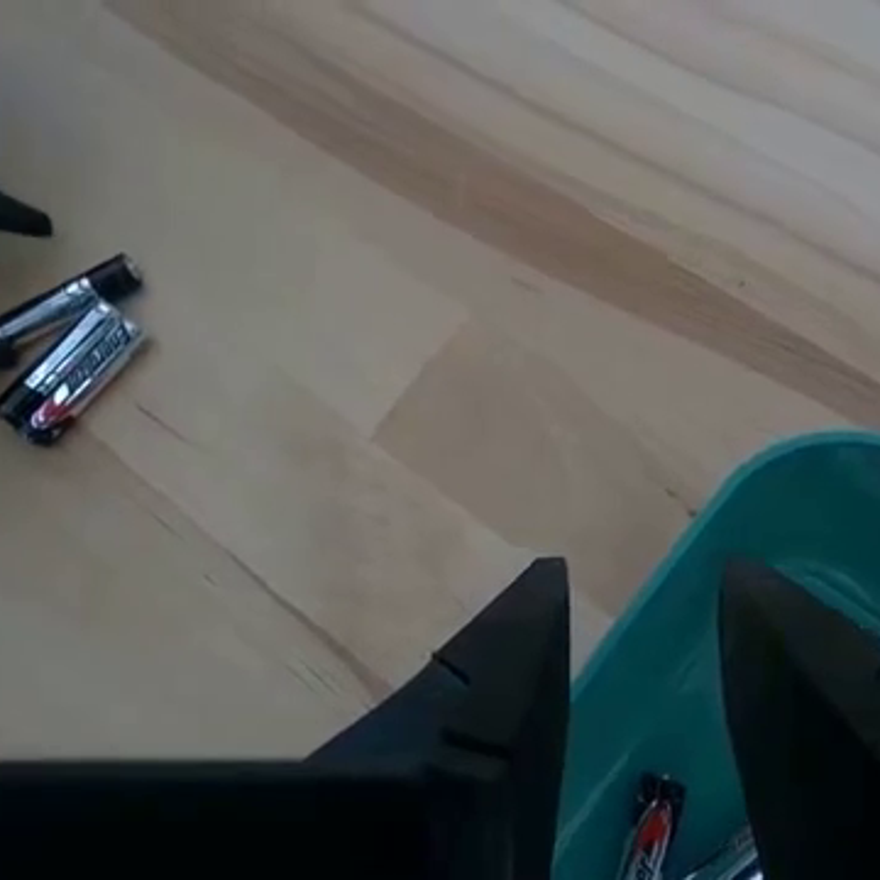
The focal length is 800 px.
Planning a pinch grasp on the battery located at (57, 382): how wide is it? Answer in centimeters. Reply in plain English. A gripper closing on the battery located at (57, 382) needs an opening of about 1.9 centimeters.
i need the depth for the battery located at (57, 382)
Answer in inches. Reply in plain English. The estimated depth of the battery located at (57, 382) from the camera is 8.9 inches.
